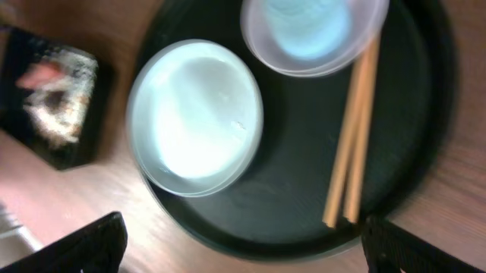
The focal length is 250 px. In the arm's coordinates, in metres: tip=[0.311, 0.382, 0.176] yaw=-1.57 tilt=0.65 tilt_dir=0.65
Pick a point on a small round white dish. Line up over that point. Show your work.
Small round white dish: pixel (194, 114)
Going straight down, the gripper lands at: (313, 181)
Offset right in the image ≈ -0.150 m
Offset up in the image ≈ 0.081 m
Image right, in the arm's axes = (cos(yaw), sin(yaw)) = (cos(-1.57), sin(-1.57)) = (0.001, -1.000)
Image up, in the arm's axes = (-sin(yaw), cos(yaw)) = (1.000, 0.001)
Move = offset right * image right + offset up * image up = -0.150 * (0.001, -1.000) + 0.081 * (1.000, 0.001) = (0.081, 0.150) m
Target = tip + move = (0.311, 0.382) + (0.081, 0.150) = (0.392, 0.532) m
Distance to move = sqrt(0.081^2 + 0.150^2) = 0.170 m
Already lined up (within 0.02 m)? 0.170 >= 0.02, so no
